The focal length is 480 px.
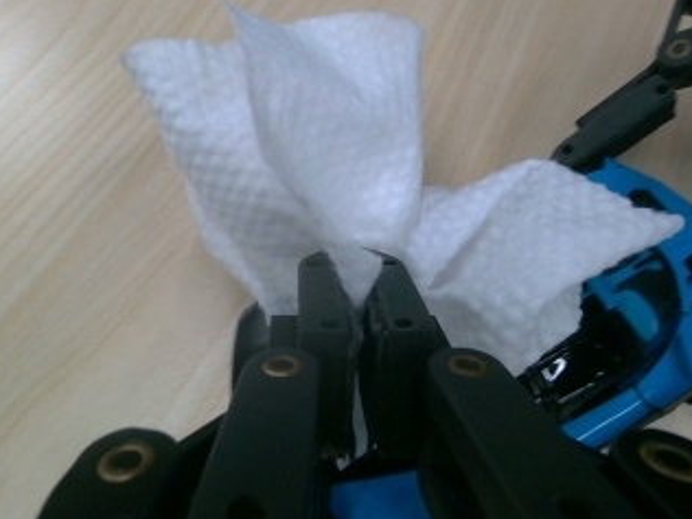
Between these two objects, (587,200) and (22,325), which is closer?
(587,200)

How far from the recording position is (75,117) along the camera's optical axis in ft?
0.547

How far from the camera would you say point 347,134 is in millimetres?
92

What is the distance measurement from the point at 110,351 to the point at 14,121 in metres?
0.098

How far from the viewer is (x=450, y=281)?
0.098 m

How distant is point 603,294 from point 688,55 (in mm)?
69

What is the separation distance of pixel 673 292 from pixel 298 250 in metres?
0.105

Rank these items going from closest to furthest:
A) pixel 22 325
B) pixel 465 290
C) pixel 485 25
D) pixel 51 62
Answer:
pixel 465 290 → pixel 22 325 → pixel 51 62 → pixel 485 25

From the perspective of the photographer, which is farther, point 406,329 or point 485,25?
point 485,25

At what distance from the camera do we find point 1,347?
0.432 feet

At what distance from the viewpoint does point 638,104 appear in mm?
142

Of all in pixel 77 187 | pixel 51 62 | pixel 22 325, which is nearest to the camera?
pixel 22 325

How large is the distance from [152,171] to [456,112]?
11.5 cm

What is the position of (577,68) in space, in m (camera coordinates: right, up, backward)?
(0.092, 0.077, -0.200)

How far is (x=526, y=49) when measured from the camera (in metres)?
0.202

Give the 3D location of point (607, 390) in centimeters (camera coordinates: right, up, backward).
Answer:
(6.2, -3.1, -11.9)

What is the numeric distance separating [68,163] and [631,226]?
168 millimetres

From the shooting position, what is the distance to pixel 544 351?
10.6 cm

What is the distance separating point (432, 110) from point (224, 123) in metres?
0.116

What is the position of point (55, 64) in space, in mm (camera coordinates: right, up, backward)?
(-114, 77, -176)

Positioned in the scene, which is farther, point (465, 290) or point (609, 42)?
point (609, 42)

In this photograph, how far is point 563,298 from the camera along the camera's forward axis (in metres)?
0.099

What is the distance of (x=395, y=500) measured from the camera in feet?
0.306
